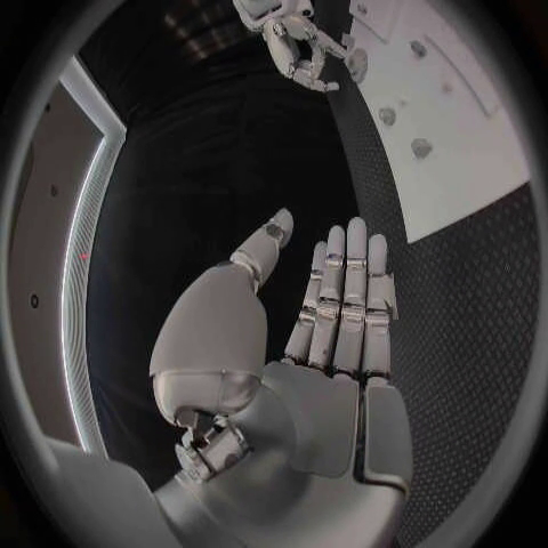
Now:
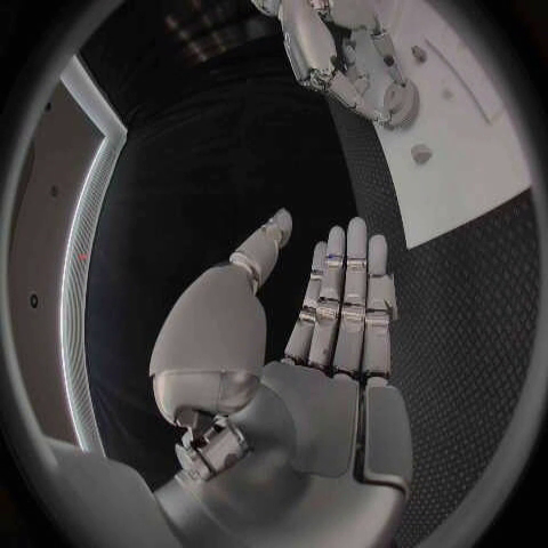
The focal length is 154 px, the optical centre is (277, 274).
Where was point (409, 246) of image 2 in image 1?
[410, 240]
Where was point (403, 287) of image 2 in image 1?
[404, 281]
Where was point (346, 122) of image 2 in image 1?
[346, 118]
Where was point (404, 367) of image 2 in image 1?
[406, 363]
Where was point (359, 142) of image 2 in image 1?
[358, 137]
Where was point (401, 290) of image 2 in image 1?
[402, 285]
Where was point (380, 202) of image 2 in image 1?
[381, 197]
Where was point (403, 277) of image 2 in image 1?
[404, 273]
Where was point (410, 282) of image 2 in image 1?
[411, 277]
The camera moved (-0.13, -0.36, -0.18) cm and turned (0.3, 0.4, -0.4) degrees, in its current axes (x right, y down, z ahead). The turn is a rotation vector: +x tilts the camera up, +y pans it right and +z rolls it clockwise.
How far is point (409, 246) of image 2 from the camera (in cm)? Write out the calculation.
In image 1: (410, 240)
Lens distortion: too large to triangulate
Estimated depth ~ 17.1 cm
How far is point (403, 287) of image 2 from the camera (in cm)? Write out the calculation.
In image 1: (404, 281)
Lens distortion: too large to triangulate
Estimated depth ~ 19.0 cm
